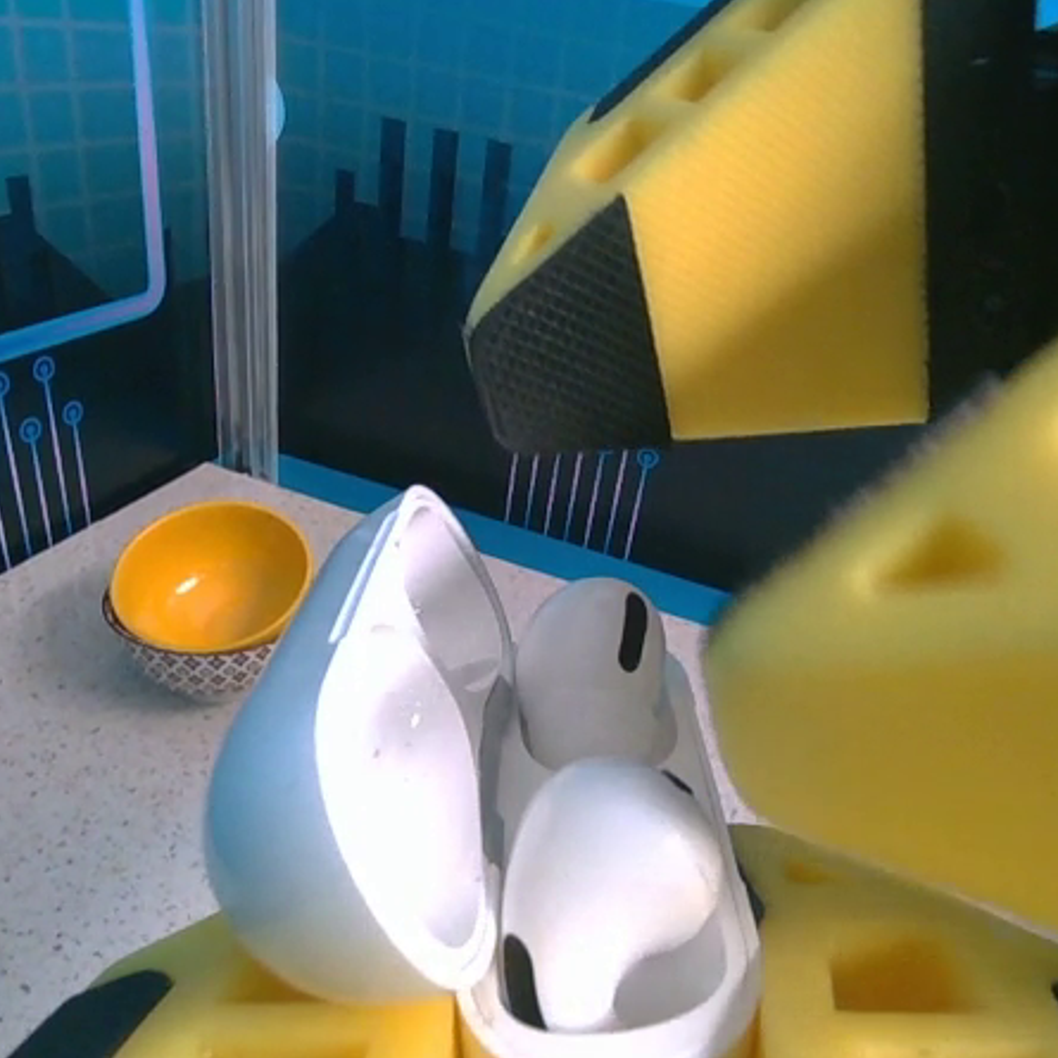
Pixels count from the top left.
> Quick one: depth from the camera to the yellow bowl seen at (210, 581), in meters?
0.573
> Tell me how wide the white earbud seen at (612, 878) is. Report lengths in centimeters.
1.4
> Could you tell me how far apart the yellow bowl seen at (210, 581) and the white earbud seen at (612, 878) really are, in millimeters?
565
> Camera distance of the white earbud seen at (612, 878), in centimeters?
6.0
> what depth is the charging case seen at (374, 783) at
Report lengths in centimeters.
5.6
